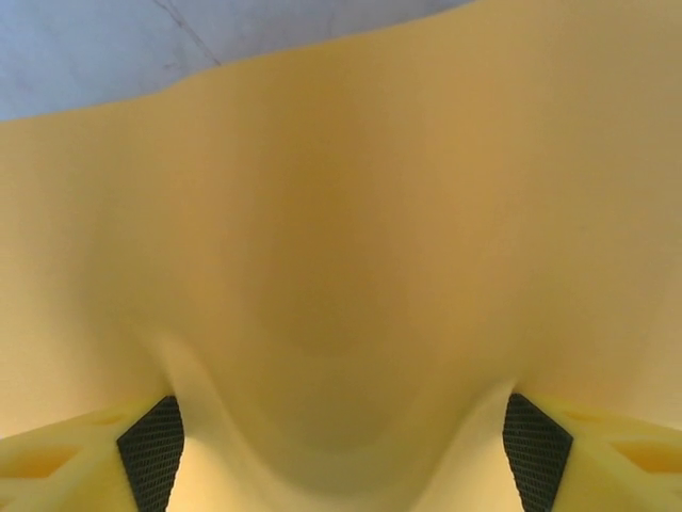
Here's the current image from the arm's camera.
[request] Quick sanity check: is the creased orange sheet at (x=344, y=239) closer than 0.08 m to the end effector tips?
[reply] yep
